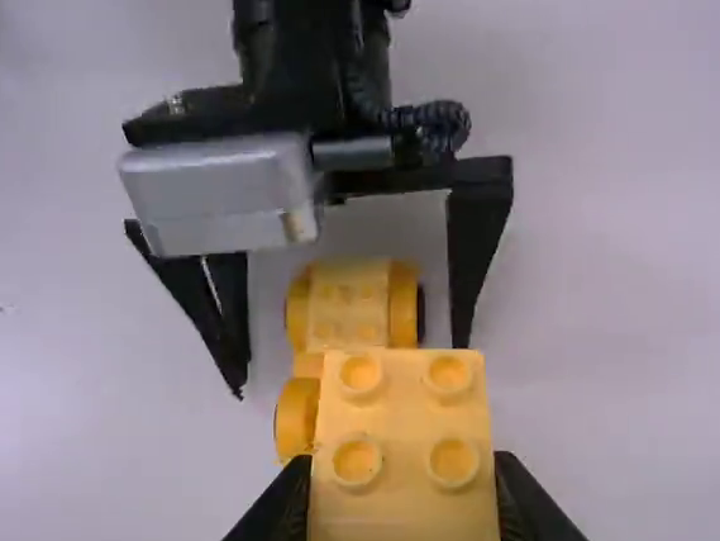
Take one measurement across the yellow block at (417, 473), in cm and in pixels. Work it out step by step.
Physical span ≈ 3.1 cm
Edge pixels: (313, 473), (492, 473)
Apparent span = 492 - 313 = 179 px
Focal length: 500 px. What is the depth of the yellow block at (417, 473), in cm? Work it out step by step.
Distance = focal length * physical span / apparent span = 500 * 3.1 / 179 = 8.7 cm
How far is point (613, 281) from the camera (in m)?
0.243
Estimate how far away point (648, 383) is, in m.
0.227
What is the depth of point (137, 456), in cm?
22.2
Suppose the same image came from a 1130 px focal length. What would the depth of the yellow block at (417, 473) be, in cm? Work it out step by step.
Distance = focal length * physical span / apparent span = 1130 * 3.1 / 179 = 19.6 cm
